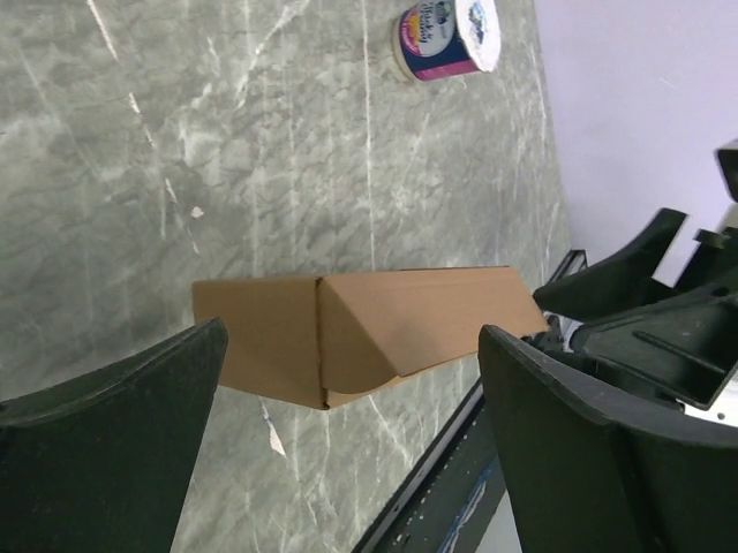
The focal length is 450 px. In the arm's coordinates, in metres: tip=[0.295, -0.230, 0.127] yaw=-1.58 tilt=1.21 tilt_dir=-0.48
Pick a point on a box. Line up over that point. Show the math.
Box: pixel (316, 342)
Where the gripper would land: (179, 328)
Gap right in the image ≈ 0.008 m
Gap up in the image ≈ -0.005 m
Image right, in the arm's axes = (cos(yaw), sin(yaw)) = (cos(-1.58), sin(-1.58)) = (-0.009, -1.000)
Image up, in the arm's axes = (-sin(yaw), cos(yaw)) = (1.000, -0.009)
Move = gap right * image right + gap up * image up = 0.008 * (-0.009, -1.000) + (-0.005) * (1.000, -0.009) = (-0.005, -0.008) m
Goal = tip + move = (0.295, -0.230) + (-0.005, -0.008) = (0.290, -0.238) m
Distance to move = sqrt((-0.005)^2 + (-0.008)^2) = 0.009 m
Lined up already (within 0.02 m)? 0.009 < 0.02, so yes
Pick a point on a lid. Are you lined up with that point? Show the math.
Lid: pixel (477, 23)
Where the gripper would land: (179, 328)
Gap right in the image ≈ 0.178 m
Gap up in the image ≈ 0.228 m
Image right, in the arm's axes = (cos(yaw), sin(yaw)) = (cos(-1.58), sin(-1.58)) = (-0.009, -1.000)
Image up, in the arm's axes = (-sin(yaw), cos(yaw)) = (1.000, -0.009)
Move = gap right * image right + gap up * image up = 0.178 * (-0.009, -1.000) + 0.228 * (1.000, -0.009) = (0.226, -0.180) m
Goal = tip + move = (0.295, -0.230) + (0.226, -0.180) = (0.521, -0.410) m
Distance to move = sqrt(0.226^2 + (-0.180)^2) = 0.289 m
Lined up (within 0.02 m)? 0.289 >= 0.02, so no
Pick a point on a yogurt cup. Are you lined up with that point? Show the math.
Yogurt cup: pixel (442, 37)
Where the gripper would land: (179, 328)
Gap right in the image ≈ 0.155 m
Gap up in the image ≈ 0.211 m
Image right, in the arm's axes = (cos(yaw), sin(yaw)) = (cos(-1.58), sin(-1.58)) = (-0.009, -1.000)
Image up, in the arm's axes = (-sin(yaw), cos(yaw)) = (1.000, -0.009)
Move = gap right * image right + gap up * image up = 0.155 * (-0.009, -1.000) + 0.211 * (1.000, -0.009) = (0.210, -0.157) m
Goal = tip + move = (0.295, -0.230) + (0.210, -0.157) = (0.505, -0.387) m
Distance to move = sqrt(0.210^2 + (-0.157)^2) = 0.262 m
Lined up (within 0.02 m)? 0.262 >= 0.02, so no
